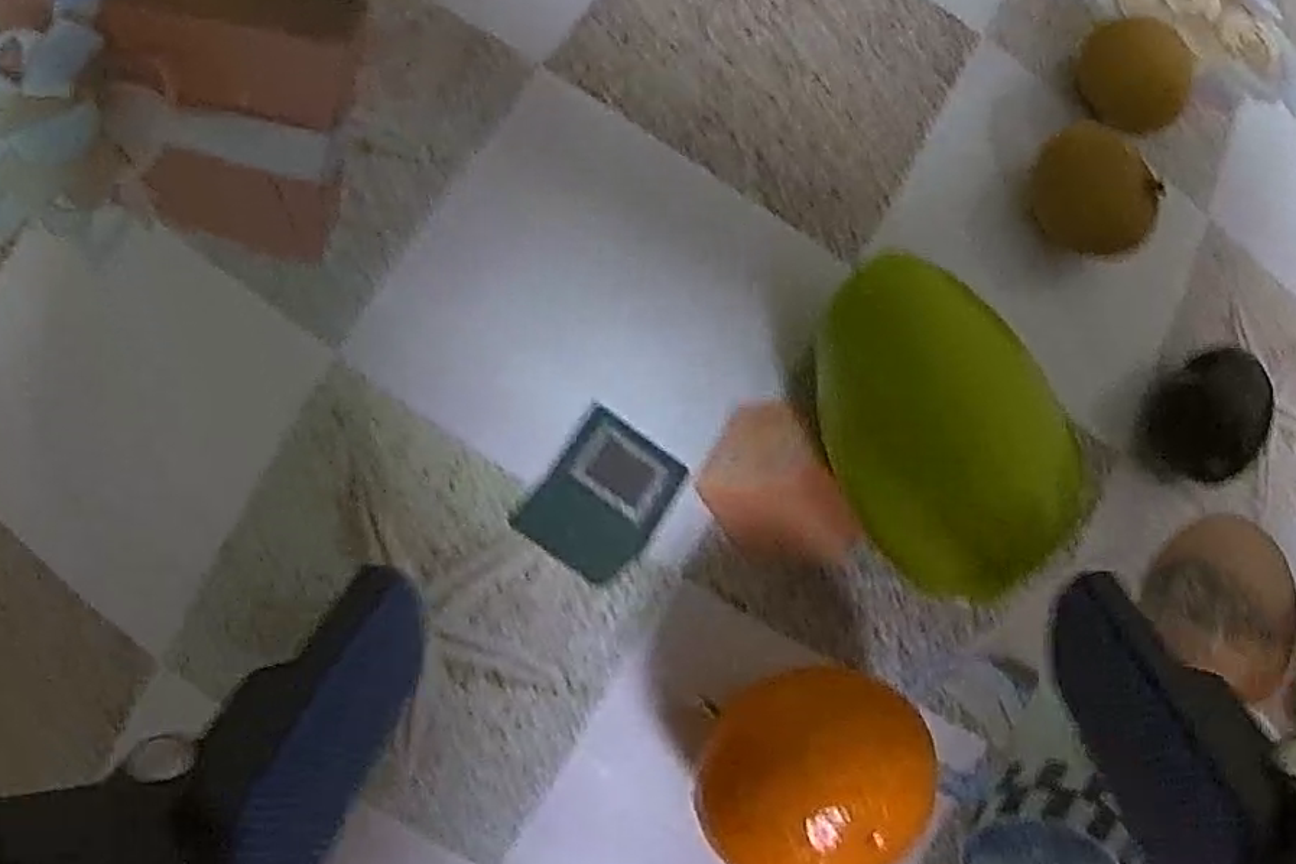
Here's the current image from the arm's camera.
Would cropping away the left half of the photo leave the green mango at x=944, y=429 in it?
Answer:
Yes.
Would cropping away the left half of the photo leave the green mango in it?
Answer:
Yes.
Scanning this photo from bottom to top, which do you reach first, the orange at x=815, y=767 or the green mango?
Answer:
The orange.
